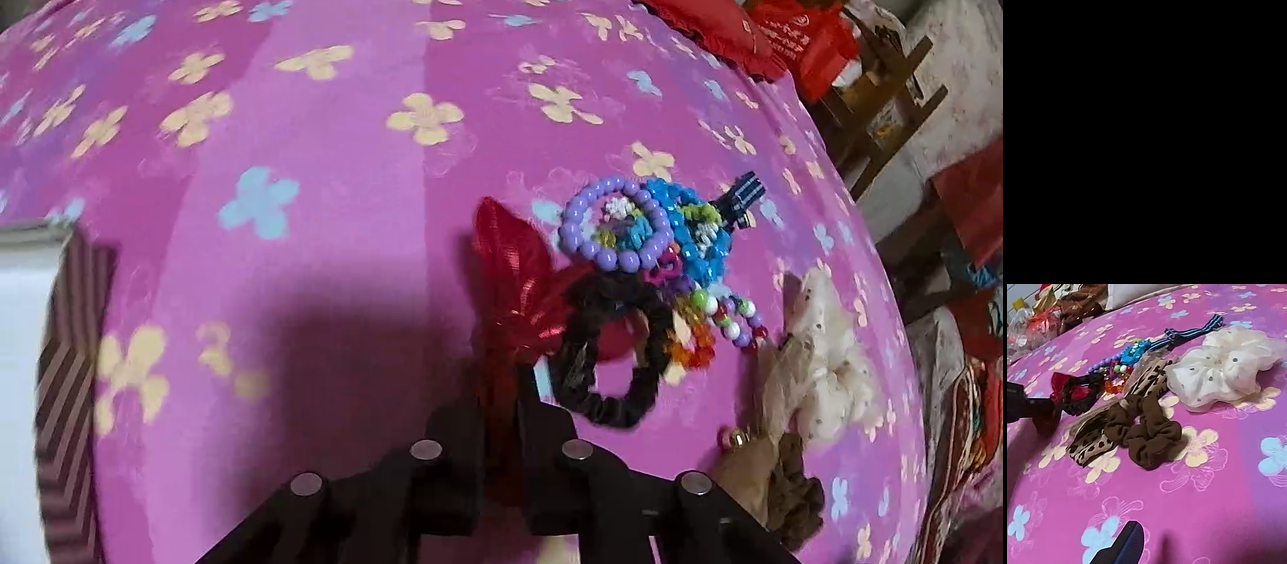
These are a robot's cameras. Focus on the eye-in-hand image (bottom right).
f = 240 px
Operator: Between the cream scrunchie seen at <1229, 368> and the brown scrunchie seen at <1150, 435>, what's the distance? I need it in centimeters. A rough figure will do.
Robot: 8 centimetres.
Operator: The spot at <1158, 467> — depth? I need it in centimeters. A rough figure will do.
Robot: 19 centimetres.
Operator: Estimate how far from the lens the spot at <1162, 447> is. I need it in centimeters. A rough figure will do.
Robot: 18 centimetres.
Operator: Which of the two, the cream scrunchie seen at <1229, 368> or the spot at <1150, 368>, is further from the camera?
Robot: The spot at <1150, 368>.
